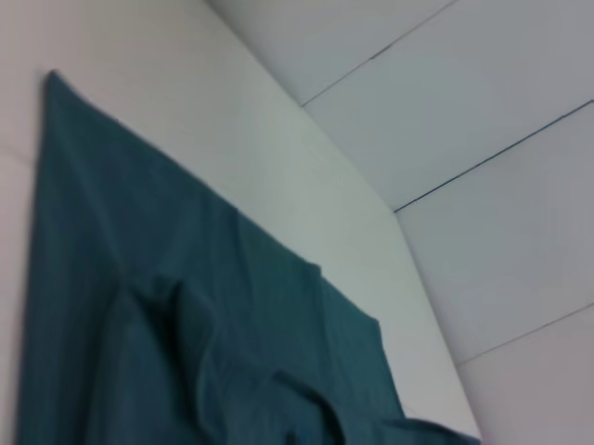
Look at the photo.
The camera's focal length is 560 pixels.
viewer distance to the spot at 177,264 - 0.43 m
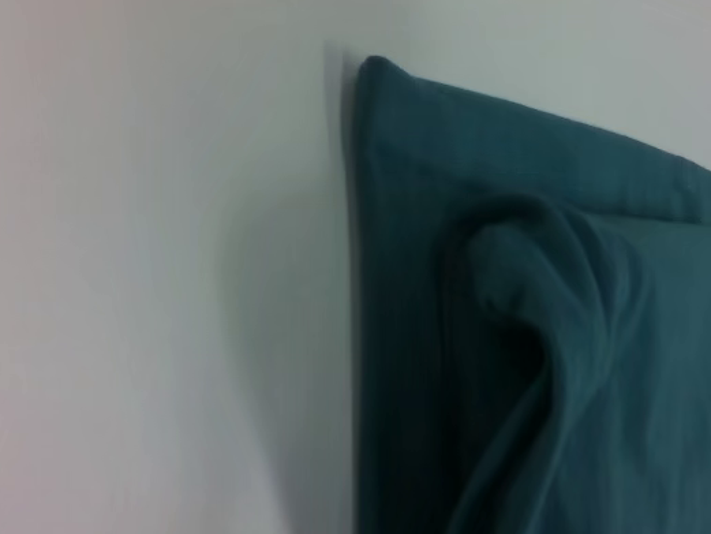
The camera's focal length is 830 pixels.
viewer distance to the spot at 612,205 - 0.28 m
